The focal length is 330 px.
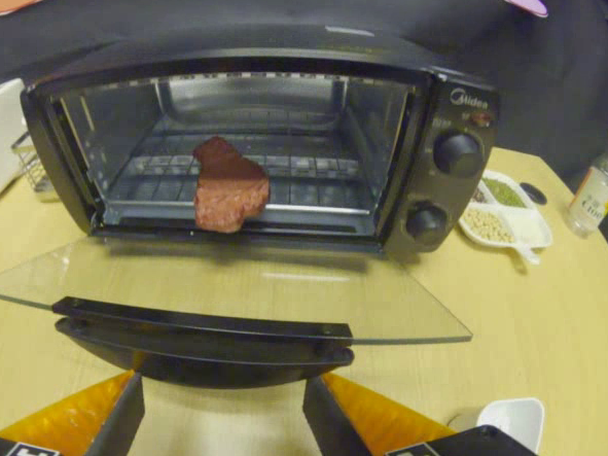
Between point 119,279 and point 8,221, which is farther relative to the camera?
point 8,221

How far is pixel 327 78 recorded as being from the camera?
18.7 cm

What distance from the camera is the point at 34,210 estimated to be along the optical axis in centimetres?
33.6

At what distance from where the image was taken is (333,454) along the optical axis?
0.309 feet

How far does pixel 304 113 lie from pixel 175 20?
0.30 m

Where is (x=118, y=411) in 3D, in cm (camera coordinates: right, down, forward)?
(-6.5, 7.9, 9.1)

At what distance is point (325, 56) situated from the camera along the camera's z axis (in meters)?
0.18

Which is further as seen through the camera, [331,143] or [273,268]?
[331,143]

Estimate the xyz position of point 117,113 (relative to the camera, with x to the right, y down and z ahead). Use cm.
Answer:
(-18.1, -14.0, 28.1)

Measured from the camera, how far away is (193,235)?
28.4cm

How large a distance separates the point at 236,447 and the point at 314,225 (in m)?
0.21

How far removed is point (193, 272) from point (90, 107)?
0.655 ft

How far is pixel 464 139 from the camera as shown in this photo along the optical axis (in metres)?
0.21

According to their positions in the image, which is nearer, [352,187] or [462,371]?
[462,371]

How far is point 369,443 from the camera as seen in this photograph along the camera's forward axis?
3.30 inches

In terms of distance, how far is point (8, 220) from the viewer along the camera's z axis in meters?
0.32

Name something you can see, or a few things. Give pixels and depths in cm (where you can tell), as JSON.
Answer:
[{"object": "toaster oven", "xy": [259, 146], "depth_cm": 37.6}, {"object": "small bottle", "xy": [597, 185]}, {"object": "door handle", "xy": [203, 352]}]

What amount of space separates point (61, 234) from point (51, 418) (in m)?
0.32
